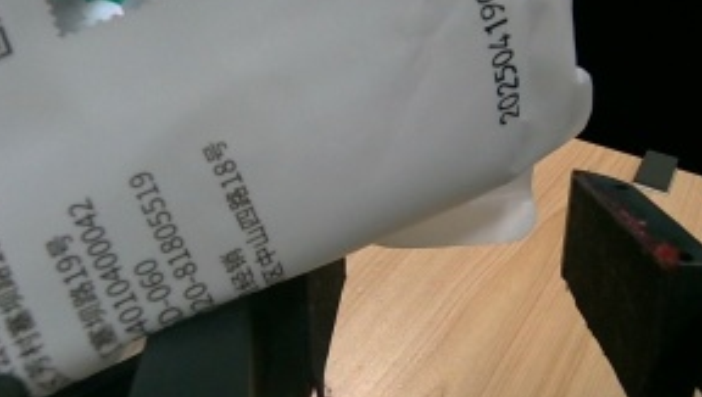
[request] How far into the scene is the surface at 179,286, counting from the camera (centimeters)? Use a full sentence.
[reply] Along the camera's viewing axis, the surface at 179,286 is 5.4 centimeters out.
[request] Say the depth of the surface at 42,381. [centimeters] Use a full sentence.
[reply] The surface at 42,381 sits 5.3 centimeters from the camera.
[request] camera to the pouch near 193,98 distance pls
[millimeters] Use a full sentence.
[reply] The camera sees the pouch near 193,98 at a depth of 53 millimeters.
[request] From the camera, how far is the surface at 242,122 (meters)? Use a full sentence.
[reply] The surface at 242,122 has a depth from the camera of 0.053 meters.
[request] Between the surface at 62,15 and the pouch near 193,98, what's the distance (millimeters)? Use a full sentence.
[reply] The vector from the surface at 62,15 to the pouch near 193,98 has a length of 15 millimeters.
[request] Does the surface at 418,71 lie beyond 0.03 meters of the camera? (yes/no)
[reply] Yes.
